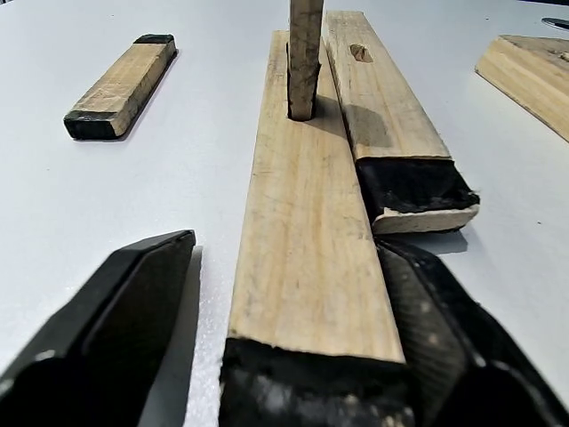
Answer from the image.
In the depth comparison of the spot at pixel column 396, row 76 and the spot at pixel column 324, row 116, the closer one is the spot at pixel column 324, row 116.
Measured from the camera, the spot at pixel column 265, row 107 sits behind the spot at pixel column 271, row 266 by 4.6 centimetres.
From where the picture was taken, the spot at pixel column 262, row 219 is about 8.4 centimetres away.
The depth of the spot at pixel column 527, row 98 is 18.3 centimetres.
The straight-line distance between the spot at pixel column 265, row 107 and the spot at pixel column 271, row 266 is 8.0 centimetres.
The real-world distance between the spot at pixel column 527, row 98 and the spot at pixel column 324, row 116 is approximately 16.8 centimetres.
